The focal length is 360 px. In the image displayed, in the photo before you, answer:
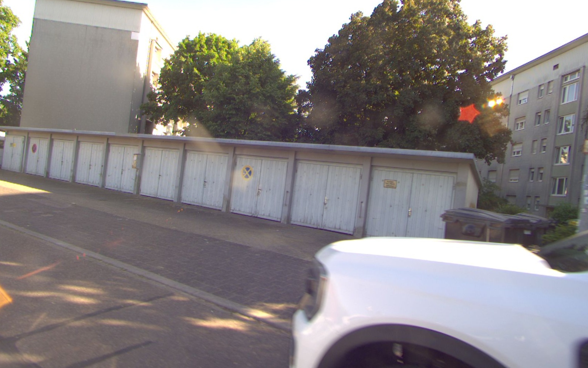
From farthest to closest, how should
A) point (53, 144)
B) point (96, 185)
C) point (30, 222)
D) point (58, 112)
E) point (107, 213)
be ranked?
point (58, 112) → point (53, 144) → point (96, 185) → point (107, 213) → point (30, 222)

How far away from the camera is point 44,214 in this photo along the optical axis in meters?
9.18

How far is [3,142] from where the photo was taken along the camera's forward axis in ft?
82.2

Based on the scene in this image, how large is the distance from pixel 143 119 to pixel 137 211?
29.0 metres

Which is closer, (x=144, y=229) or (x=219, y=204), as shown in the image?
(x=144, y=229)

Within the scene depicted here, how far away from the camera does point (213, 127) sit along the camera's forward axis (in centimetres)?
2666

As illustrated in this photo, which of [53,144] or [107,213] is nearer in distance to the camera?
[107,213]

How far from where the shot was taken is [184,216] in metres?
12.7

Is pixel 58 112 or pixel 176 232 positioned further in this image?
pixel 58 112

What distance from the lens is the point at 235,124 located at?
28.0 m

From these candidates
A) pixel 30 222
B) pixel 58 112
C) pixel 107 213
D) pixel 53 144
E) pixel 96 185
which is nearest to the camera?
pixel 30 222

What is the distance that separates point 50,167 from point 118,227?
17.0 metres

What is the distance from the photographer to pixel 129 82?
116ft

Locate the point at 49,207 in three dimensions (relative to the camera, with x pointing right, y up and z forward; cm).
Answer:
(-718, -65, 1041)

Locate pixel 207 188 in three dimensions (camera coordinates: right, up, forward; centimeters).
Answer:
(-375, -20, 1541)

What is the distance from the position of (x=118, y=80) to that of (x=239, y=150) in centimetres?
2698

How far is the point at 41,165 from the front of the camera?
22.2 metres

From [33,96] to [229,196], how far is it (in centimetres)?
3170

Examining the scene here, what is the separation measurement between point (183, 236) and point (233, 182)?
6.50 metres

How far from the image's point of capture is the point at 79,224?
8447 mm

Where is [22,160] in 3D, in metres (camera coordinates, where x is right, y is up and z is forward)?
(-17.66, 1.44, 22.95)

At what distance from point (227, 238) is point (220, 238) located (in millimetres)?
173

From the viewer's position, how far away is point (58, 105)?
115 feet
